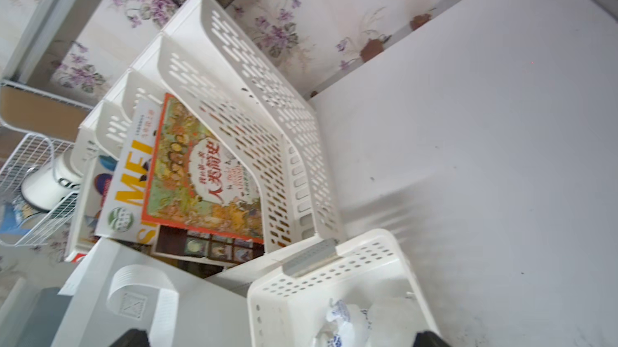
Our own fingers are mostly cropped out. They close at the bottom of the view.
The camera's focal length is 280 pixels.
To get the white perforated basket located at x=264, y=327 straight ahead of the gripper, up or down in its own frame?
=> Down.
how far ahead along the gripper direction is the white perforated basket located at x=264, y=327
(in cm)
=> 18.9 cm.
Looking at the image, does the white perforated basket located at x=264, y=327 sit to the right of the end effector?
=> No.
